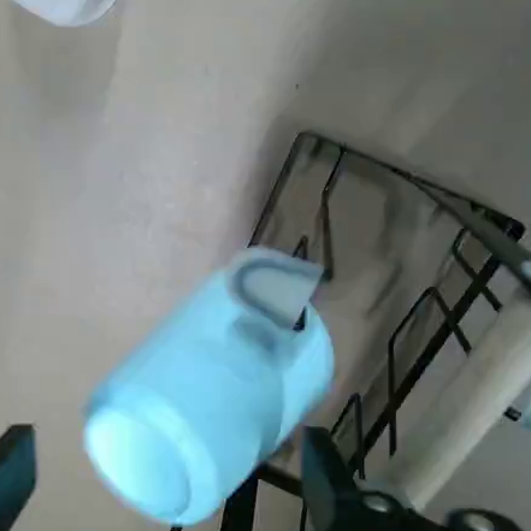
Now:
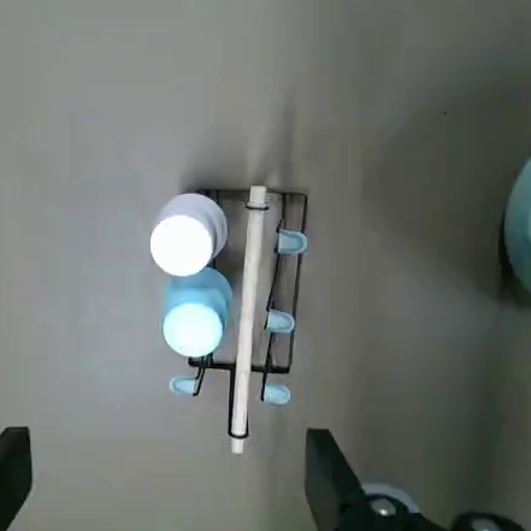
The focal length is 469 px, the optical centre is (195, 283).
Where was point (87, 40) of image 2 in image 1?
out of view
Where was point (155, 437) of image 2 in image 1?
[79, 505]
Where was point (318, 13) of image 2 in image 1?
out of view
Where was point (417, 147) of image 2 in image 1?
out of view
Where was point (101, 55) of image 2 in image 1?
out of view
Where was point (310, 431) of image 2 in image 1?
on the gripper
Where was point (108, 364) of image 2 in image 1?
[36, 378]
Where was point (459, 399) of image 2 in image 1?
out of view
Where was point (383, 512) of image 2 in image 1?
on the gripper
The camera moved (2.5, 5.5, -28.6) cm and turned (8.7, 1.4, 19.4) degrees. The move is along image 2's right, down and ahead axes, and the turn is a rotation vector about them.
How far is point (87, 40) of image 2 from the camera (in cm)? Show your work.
Same point in image 1: out of view, so can't triangulate
Depth: about 53.3 cm
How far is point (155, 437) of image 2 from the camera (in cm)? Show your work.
Same point in image 1: (79, 505)
Lens distortion: small
Without the rotation = (79, 505) rotated by (-8.7, -1.4, -19.4) degrees = (157, 632)
Shift in y = 632 - 437 = 195 px
Pixels from centre = 632 - 283 = 349 px
Depth = (focal length * move down - pixels from centre * move ahead) / shift = (469 * 5.5 - 349 * (-28.6)) / 195 = (2579.5 - (-9981.4)) / 195 = 12560.9 / 195 = 64.4 cm
